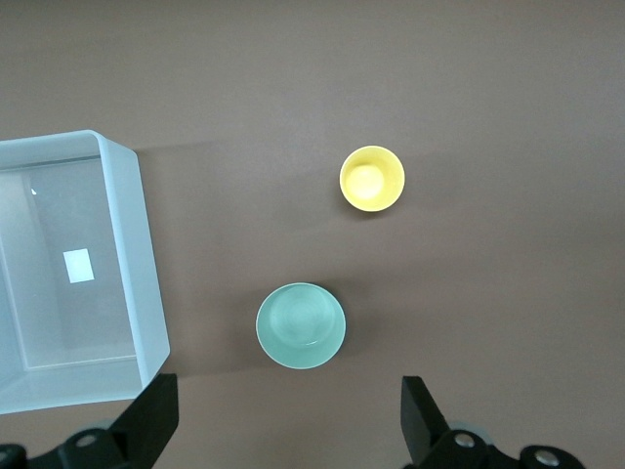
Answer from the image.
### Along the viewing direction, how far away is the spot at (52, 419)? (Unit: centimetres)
around 57.2 cm

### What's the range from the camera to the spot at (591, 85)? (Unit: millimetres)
around 512 mm

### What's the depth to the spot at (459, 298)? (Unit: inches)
around 21.5 in

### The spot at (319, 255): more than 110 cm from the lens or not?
no

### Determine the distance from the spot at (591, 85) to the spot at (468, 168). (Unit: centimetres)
around 19.8 cm

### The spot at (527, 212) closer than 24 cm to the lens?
no

